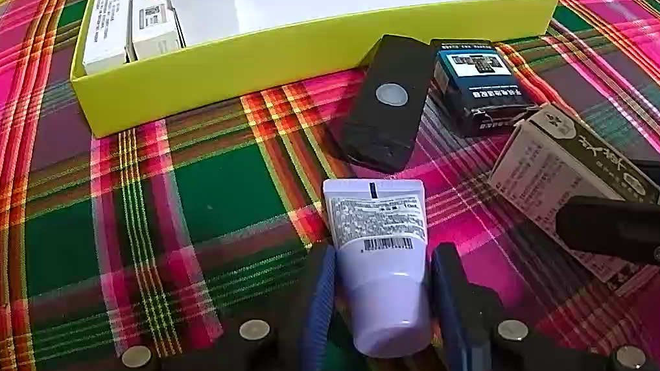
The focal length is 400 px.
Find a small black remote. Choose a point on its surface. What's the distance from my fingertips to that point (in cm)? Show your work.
Where the fingertips would meet: pixel (383, 253), depth ≈ 13.1 cm
Small black remote: pixel (380, 129), depth ≈ 14.7 cm
Ahead = object depth − fingertip depth = 14.7 − 13.1 = 1.6 cm
Right of the fingertips ≈ -0.1 cm
Down from the fingertips ≈ -4.2 cm
Distance = √(ahead² + right² + down²) = √(1.6² + (-0.1)² + (-4.2)²) = 4.5 cm
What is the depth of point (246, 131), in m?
0.165
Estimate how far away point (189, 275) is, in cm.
12.0
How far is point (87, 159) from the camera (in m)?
0.142
